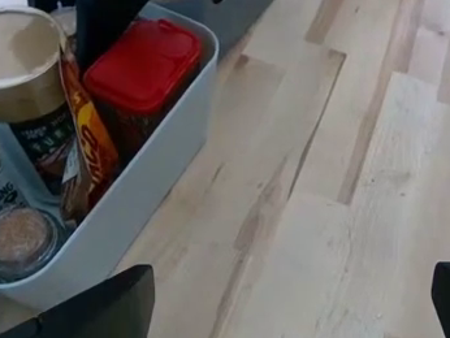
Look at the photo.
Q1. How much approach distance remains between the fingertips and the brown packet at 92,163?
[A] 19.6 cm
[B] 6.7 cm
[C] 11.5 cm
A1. C

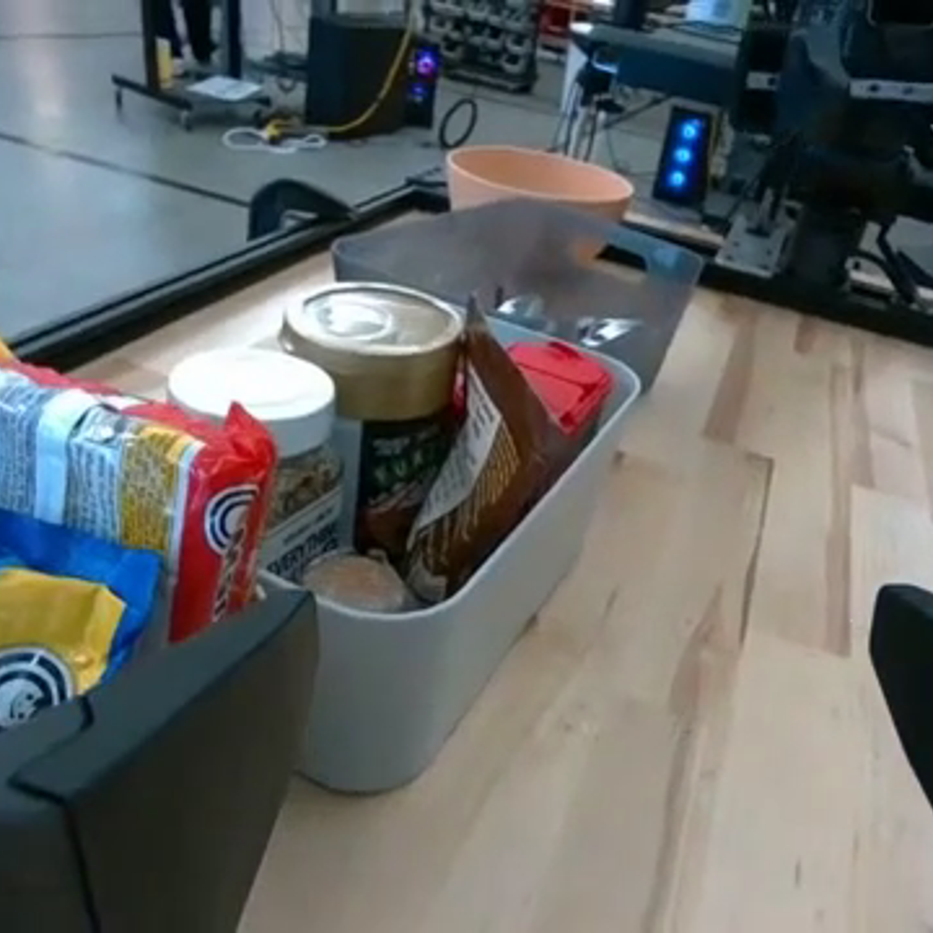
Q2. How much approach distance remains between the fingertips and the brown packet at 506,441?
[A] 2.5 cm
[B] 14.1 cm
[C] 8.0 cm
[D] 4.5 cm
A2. B

